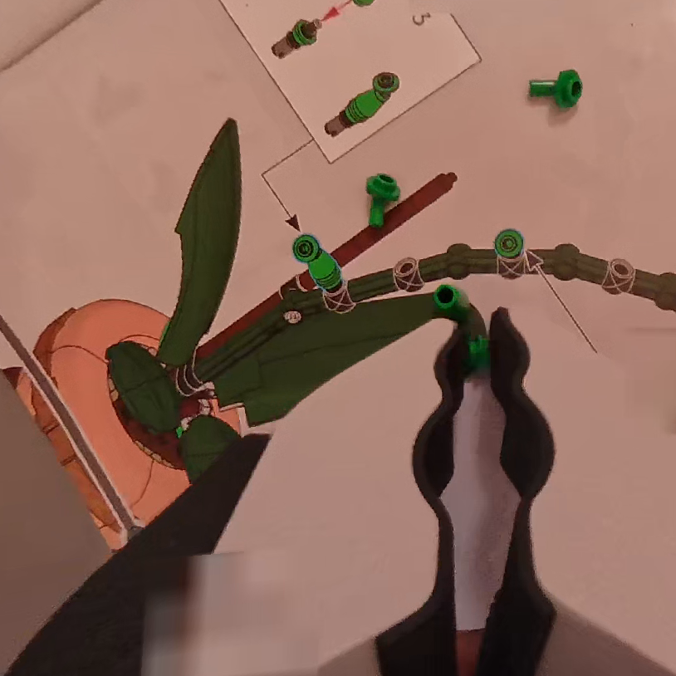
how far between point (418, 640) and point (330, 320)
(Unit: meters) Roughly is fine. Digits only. 0.09
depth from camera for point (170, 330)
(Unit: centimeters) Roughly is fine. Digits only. 17
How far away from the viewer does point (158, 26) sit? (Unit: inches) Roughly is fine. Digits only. 7
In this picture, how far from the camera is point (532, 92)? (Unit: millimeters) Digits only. 145
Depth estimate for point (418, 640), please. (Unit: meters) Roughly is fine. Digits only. 0.07
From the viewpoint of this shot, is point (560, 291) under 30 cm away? Yes
